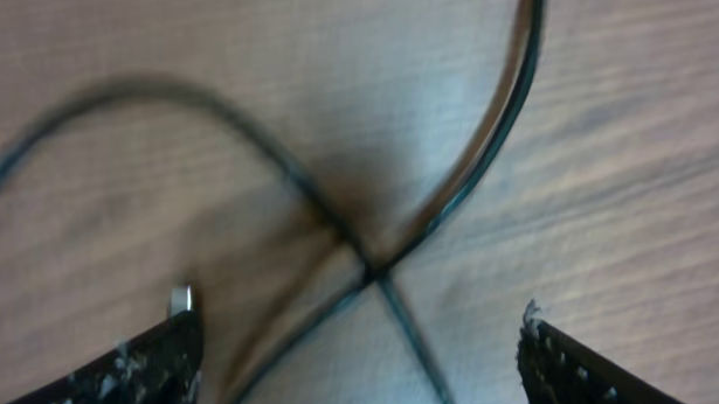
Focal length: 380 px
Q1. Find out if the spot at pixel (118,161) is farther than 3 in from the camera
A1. Yes.

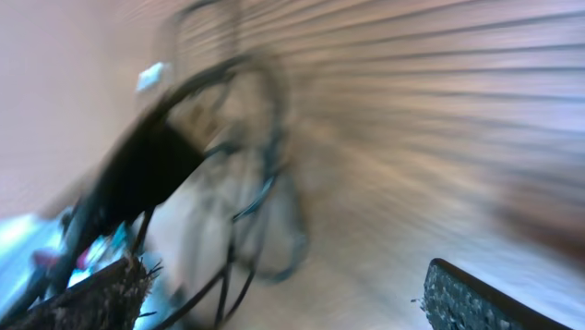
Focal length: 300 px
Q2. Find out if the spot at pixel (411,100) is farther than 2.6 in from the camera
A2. Yes.

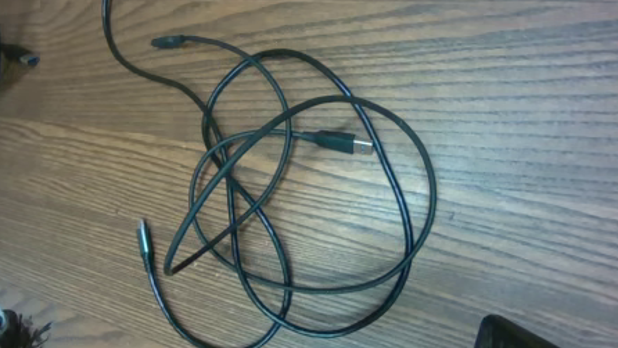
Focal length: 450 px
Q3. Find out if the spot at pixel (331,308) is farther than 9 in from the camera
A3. Yes.

